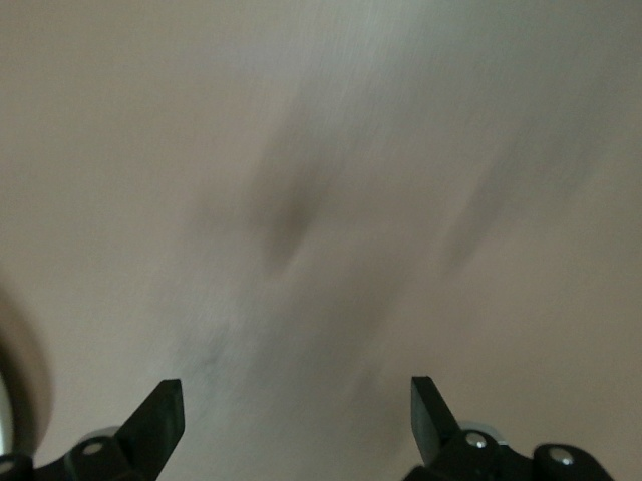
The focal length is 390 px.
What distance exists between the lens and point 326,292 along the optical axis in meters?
0.22

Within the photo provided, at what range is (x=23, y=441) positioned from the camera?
0.24 meters

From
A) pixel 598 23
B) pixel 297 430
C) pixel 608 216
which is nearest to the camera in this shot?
pixel 598 23

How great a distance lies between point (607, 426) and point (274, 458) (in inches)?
7.95

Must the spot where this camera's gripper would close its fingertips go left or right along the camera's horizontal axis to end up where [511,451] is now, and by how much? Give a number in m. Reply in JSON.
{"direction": "right", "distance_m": 0.063}

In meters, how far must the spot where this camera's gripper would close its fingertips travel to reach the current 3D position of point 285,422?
0.09

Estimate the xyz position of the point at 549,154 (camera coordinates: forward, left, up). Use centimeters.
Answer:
(19.5, -11.4, 4.4)

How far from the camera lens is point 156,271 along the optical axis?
218mm

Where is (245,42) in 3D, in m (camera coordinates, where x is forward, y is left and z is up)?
(0.189, 0.038, 0.098)

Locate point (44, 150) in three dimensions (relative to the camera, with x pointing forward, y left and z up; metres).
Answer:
(0.205, 0.148, 0.049)

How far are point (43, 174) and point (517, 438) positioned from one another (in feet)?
1.02

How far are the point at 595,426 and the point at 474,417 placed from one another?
7.1cm

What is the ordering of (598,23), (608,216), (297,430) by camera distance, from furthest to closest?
(297,430)
(608,216)
(598,23)

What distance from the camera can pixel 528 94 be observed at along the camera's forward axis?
0.620 feet

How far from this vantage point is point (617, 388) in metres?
0.22

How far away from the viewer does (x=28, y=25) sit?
7.50 inches

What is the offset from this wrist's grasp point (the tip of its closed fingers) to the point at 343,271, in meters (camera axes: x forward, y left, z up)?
(0.049, -0.022, 0.044)

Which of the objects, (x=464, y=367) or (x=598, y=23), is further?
(x=464, y=367)

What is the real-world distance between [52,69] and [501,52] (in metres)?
0.22

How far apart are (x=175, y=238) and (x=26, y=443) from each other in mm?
171

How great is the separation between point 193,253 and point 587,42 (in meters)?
0.22

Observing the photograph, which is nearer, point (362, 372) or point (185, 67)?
point (185, 67)

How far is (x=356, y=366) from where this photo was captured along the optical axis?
0.23 m

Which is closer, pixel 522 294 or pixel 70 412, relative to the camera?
pixel 522 294

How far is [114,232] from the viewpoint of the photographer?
8.41 inches

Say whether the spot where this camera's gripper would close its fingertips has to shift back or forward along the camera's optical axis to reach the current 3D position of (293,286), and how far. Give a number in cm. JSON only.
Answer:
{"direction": "forward", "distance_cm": 5.3}

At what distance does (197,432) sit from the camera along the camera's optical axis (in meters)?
0.24
